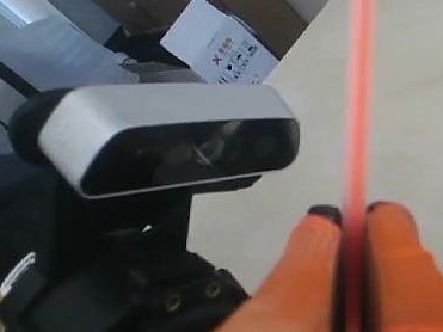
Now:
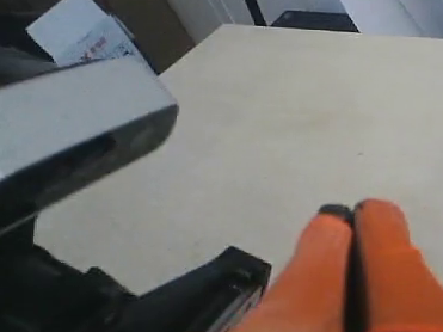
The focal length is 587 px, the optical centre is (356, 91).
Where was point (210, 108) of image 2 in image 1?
[333, 83]
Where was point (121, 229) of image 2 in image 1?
[272, 211]
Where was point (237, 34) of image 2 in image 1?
[345, 5]
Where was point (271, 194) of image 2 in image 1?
[407, 156]
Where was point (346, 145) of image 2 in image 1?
out of view
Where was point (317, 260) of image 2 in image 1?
on the gripper
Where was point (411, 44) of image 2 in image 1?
out of view
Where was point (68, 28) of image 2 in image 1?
[195, 34]
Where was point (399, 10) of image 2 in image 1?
out of view
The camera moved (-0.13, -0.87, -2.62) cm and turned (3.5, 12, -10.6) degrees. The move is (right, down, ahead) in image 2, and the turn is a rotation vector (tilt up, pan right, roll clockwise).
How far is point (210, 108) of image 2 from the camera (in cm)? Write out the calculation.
Match in image 1: (333, 83)
Lens distortion: small
With the camera's turn undone = (333, 83) rotated by (-3.5, -12, 10.6) degrees = (206, 103)
Shift in y = 103 - 108 = -5 px, too small to triangulate
Estimated depth ≈ 91.3 cm
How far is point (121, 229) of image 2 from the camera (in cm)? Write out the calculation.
Match in image 1: (272, 211)
Lens distortion: small
With the camera's turn undone = (272, 211) rotated by (-3.5, -12, 10.6) degrees = (113, 226)
Shift in x = 113 - 121 = -8 px, too small to triangulate
Estimated depth ≈ 73.6 cm
